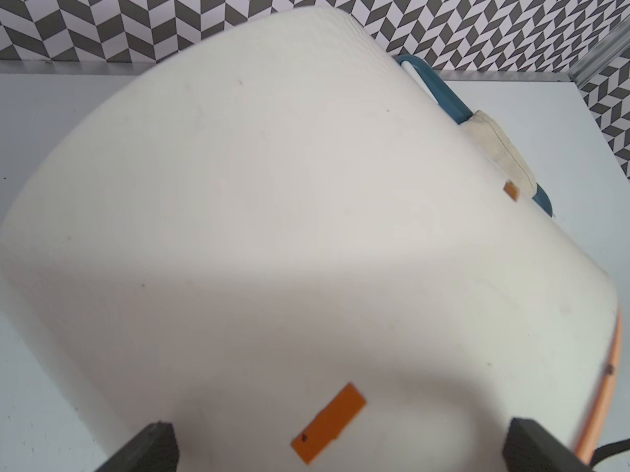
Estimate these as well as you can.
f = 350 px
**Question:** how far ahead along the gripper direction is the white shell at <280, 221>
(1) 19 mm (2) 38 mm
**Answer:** 2

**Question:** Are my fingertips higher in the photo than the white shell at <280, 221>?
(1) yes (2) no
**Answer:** 2

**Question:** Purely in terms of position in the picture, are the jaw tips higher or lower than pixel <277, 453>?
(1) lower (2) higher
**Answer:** 2

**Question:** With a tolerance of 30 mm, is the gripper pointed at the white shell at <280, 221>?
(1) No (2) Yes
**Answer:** 1

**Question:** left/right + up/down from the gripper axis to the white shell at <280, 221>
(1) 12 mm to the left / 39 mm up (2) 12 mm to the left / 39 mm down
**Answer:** 1

